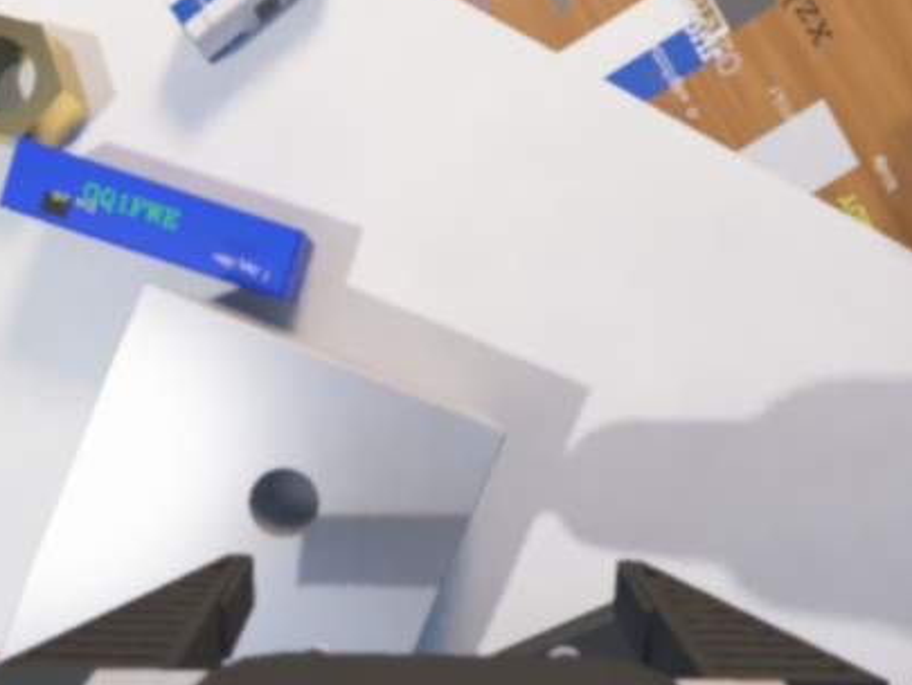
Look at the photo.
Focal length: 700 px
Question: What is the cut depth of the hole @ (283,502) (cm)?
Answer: 2.4 cm.

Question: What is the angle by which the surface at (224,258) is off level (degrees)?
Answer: 0 degrees.

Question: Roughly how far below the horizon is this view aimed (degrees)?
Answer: 85 degrees.

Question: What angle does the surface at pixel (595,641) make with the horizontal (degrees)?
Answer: 1 degree.

